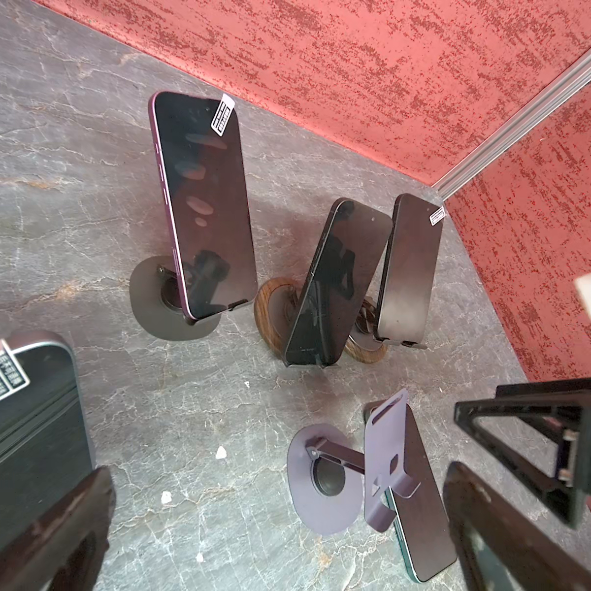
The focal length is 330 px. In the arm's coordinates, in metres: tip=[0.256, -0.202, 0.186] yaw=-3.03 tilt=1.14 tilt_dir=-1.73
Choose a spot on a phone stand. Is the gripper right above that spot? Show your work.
Phone stand: at (152, 281)
Going straight down, the gripper lands at: (137, 516)
Error right in the image ≈ -0.025 m (measured in the arm's xy plane; from this camera angle, the point appears right of the landing spot)
Error up in the image ≈ 0.168 m
Image right, in the arm's axes = (cos(yaw), sin(yaw)) = (cos(-3.03), sin(-3.03)) = (-0.994, -0.111)
Image up, in the arm's axes = (-sin(yaw), cos(yaw)) = (0.111, -0.994)
Move = error right × image right + error up × image up = -0.025 × (-0.994, -0.111) + 0.168 × (0.111, -0.994) = (0.043, -0.164) m
Target = tip + move = (0.256, -0.202) + (0.043, -0.164) = (0.299, -0.366) m
Length of the move = √(0.043² + (-0.164)²) = 0.170 m
Lined up (within 0.02 m)? 0.170 ≥ 0.02, so no
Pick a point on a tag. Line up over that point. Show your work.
Tag: at (225, 107)
Going straight down, the gripper lands at: (137, 516)
Error right in the image ≈ -0.020 m (measured in the arm's xy plane; from this camera angle, the point appears right of the landing spot)
Error up in the image ≈ 0.236 m
Image right, in the arm's axes = (cos(yaw), sin(yaw)) = (cos(-3.03), sin(-3.03)) = (-0.994, -0.111)
Image up, in the arm's axes = (-sin(yaw), cos(yaw)) = (0.111, -0.994)
Move = error right × image right + error up × image up = -0.020 × (-0.994, -0.111) + 0.236 × (0.111, -0.994) = (0.046, -0.232) m
Target = tip + move = (0.256, -0.202) + (0.046, -0.232) = (0.302, -0.434) m
Length of the move = √(0.046² + (-0.232)²) = 0.237 m
Already lined up (within 0.02 m)? 0.237 ≥ 0.02, so no
